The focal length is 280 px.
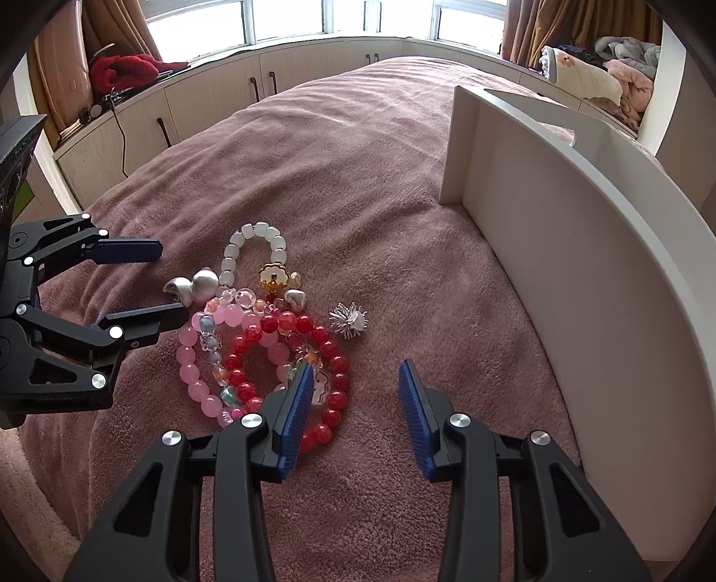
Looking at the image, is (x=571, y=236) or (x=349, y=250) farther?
(x=349, y=250)

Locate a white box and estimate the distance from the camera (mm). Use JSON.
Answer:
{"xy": [559, 233], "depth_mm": 101}

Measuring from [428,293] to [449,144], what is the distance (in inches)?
4.18

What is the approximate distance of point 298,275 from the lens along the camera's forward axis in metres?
0.16

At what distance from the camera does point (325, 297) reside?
6.05 inches

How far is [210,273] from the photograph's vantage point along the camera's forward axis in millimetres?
161

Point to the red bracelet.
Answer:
(333, 353)

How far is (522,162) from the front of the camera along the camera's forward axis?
0.11m

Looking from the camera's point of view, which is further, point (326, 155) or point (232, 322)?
point (326, 155)

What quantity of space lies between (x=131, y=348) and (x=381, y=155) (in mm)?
238

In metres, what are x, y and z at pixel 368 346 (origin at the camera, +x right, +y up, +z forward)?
(0.005, -0.025, 0.138)

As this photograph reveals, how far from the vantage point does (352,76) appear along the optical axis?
0.39m

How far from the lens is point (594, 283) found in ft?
0.28

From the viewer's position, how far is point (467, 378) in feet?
0.41

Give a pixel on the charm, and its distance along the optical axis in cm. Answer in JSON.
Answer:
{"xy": [349, 319], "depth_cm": 14.2}

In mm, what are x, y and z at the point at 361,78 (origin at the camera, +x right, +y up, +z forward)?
(7, 396, 379)

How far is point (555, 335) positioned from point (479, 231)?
0.318 ft

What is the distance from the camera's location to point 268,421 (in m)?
0.08

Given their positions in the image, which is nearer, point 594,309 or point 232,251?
point 594,309

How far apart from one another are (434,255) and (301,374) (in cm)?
10.9
